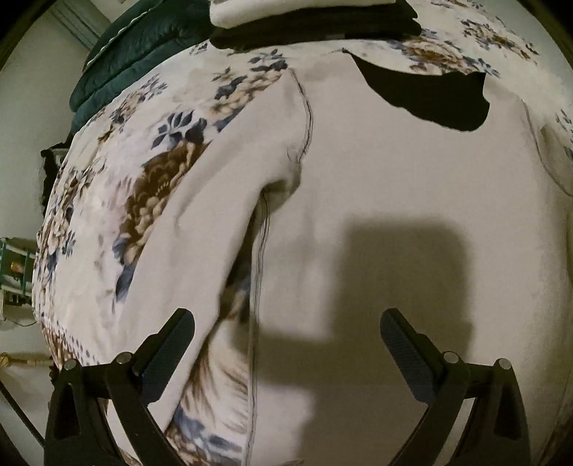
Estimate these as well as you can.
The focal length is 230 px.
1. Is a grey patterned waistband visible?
No.
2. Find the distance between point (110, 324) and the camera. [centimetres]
24.0 cm.
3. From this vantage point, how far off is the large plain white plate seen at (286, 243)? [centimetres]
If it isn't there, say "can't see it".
can't see it
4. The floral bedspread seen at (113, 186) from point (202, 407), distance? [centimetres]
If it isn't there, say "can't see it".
42.7 cm.
